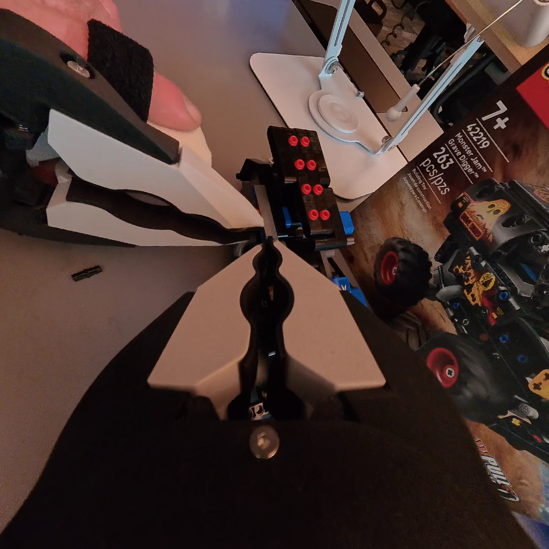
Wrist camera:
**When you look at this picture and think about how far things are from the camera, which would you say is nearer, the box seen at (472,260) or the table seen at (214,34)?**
the box

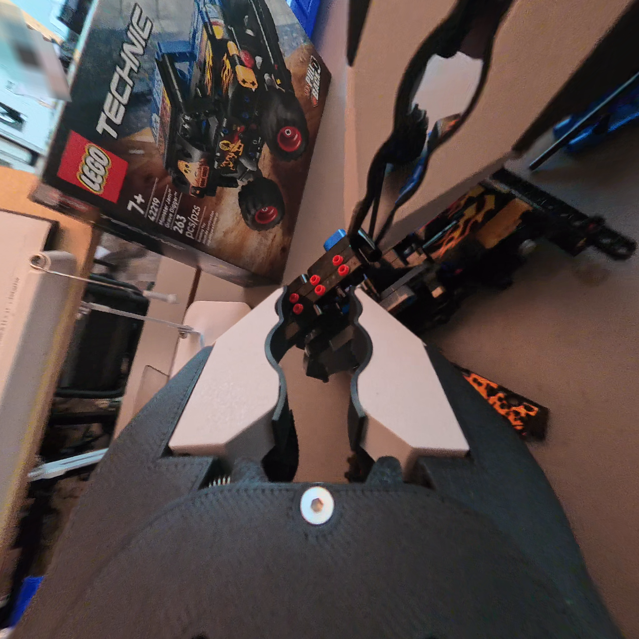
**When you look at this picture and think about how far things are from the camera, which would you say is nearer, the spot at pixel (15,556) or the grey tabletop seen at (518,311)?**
the grey tabletop seen at (518,311)

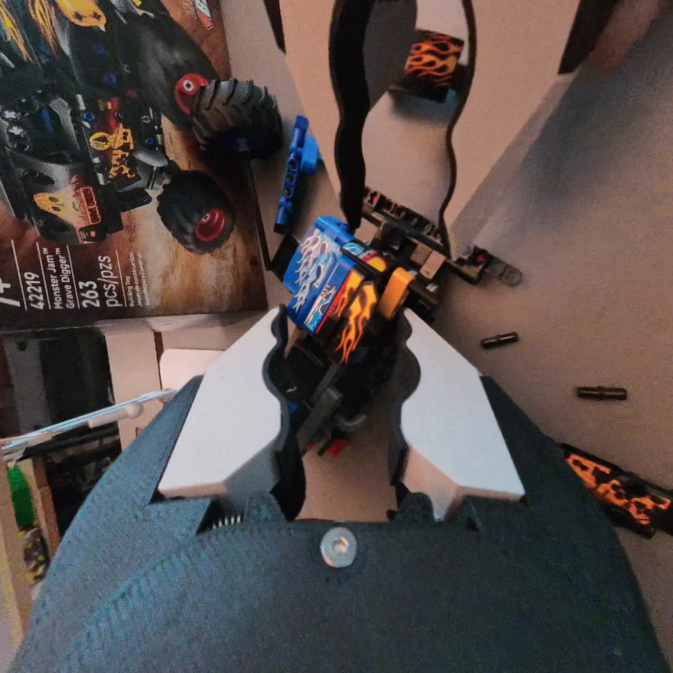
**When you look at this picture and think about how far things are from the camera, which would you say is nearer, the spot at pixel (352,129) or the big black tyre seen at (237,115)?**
the spot at pixel (352,129)

